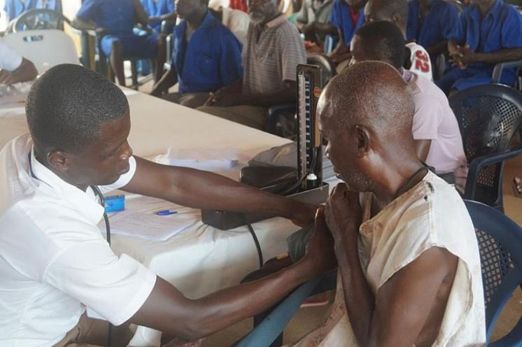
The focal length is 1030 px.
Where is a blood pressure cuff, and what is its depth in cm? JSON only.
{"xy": [299, 243], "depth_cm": 201.4}
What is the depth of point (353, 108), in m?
1.74
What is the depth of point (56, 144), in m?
1.71
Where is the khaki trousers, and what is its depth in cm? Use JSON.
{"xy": [241, 115], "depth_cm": 380.3}
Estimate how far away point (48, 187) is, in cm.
172.1
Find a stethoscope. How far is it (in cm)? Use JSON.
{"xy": [94, 189], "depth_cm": 183.6}
